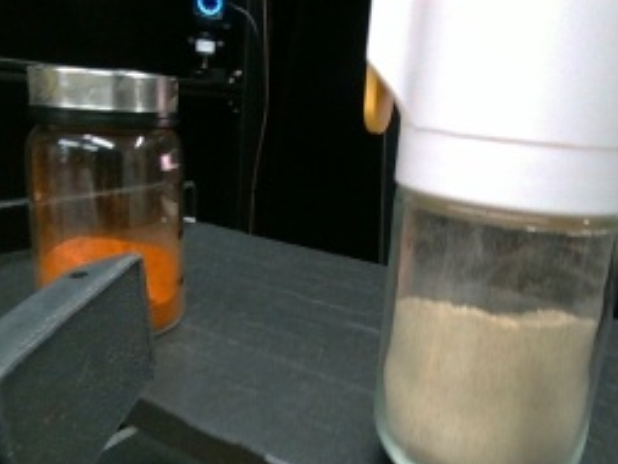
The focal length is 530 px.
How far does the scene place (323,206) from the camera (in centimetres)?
141.4

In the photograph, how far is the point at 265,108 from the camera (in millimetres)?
1273

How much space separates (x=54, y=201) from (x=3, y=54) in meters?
0.875

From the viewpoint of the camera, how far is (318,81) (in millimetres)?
1319

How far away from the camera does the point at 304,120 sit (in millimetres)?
1327

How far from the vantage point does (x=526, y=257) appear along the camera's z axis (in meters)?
0.111

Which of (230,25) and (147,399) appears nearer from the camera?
(147,399)

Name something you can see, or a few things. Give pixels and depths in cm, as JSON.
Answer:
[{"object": "jar", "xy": [506, 245], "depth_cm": 11.1}]

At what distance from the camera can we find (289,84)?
128.6 cm

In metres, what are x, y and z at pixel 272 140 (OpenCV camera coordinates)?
(-0.085, -0.222, 1.304)

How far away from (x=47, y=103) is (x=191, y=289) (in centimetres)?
11.5

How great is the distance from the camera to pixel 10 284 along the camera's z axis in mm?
273

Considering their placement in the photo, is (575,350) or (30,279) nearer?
(575,350)

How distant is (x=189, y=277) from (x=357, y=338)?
10.8 cm

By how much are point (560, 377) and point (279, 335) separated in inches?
5.13

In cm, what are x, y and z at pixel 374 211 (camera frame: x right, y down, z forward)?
(18.9, -5.9, 149.0)

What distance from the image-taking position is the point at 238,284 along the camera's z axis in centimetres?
28.4

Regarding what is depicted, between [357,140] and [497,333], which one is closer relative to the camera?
[497,333]
